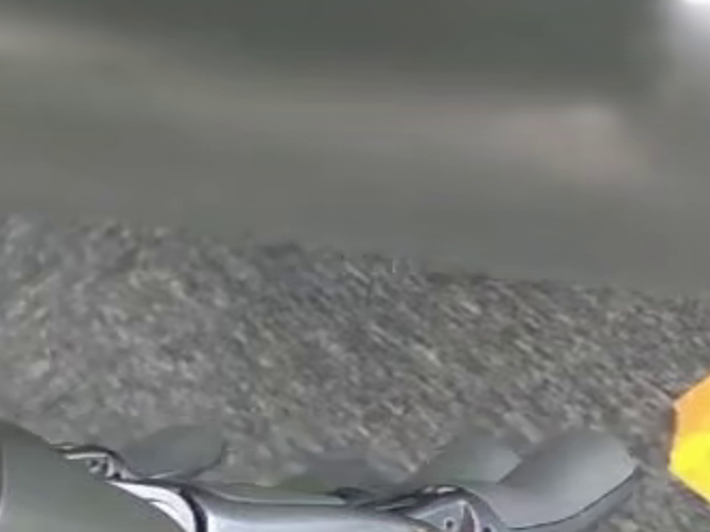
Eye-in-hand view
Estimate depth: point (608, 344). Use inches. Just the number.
16.0
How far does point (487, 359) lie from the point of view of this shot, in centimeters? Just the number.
41.2
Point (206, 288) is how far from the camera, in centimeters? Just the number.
43.9
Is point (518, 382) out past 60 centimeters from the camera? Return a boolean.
False
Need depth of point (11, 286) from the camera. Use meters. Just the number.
0.454
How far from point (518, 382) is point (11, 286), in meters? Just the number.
0.249
